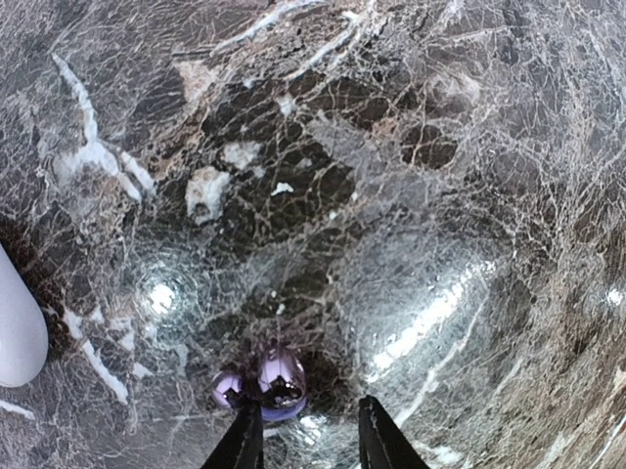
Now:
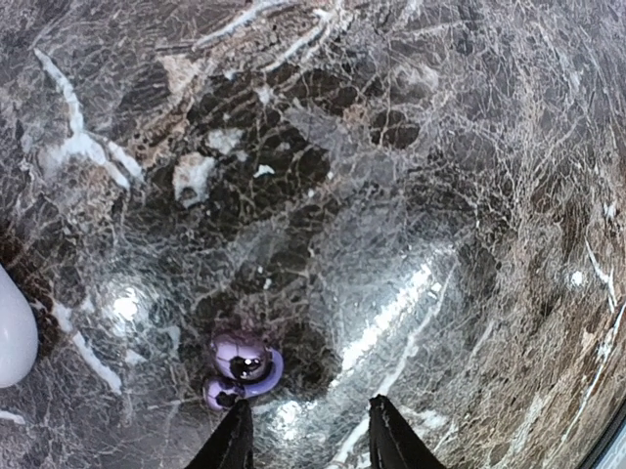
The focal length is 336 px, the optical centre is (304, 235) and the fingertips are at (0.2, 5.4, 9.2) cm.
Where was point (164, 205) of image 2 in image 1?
[176, 221]
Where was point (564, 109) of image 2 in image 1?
[615, 128]
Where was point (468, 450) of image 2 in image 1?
out of view
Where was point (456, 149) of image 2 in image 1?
[496, 171]
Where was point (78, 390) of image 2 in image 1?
[86, 395]
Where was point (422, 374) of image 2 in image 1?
[439, 410]
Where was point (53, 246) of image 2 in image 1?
[65, 255]
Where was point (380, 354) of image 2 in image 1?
[396, 387]
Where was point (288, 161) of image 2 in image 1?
[309, 179]
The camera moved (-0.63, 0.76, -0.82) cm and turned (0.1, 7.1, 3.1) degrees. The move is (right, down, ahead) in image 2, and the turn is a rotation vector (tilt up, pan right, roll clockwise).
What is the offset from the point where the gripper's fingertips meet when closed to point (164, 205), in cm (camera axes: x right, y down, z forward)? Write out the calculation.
In image 1: (176, 221)
Lens distortion: small
With the camera's turn undone = (176, 221) rotated by (-0.1, -7.1, -3.1) degrees = (125, 229)
Shift in x = 125 − 164 = -39 px
Pixels from centre = 125 − 304 = -179 px
Depth = (focal length × move right − pixels from centre × move ahead) ÷ shift = (336 × (-0.63) − (-179) × (-0.82)) ÷ (-39) = (-211.68 − 146.78) ÷ (-39) = -358.46 ÷ (-39) = 9.2 cm
Right of the camera ≈ -4.1 cm
Down from the camera ≈ -0.9 cm
Offset = (right, down, depth) − fingertips = (-4.1, -0.9, 9.2) − (0.2, 5.4, 9.2) = (-4.3, -6.3, 0.0) cm
Between the fingers? no
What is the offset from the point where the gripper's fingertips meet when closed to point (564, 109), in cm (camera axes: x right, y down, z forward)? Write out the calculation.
In image 1: (615, 128)
Lens distortion: too large to triangulate
Depth ≈ 13.0 cm
Right of the camera ≈ 13.6 cm
Down from the camera ≈ -6.6 cm
Offset = (right, down, depth) − fingertips = (13.6, -6.6, 13.0) − (0.2, 5.4, 9.2) = (13.4, -12.0, 3.8) cm
Between the fingers? no
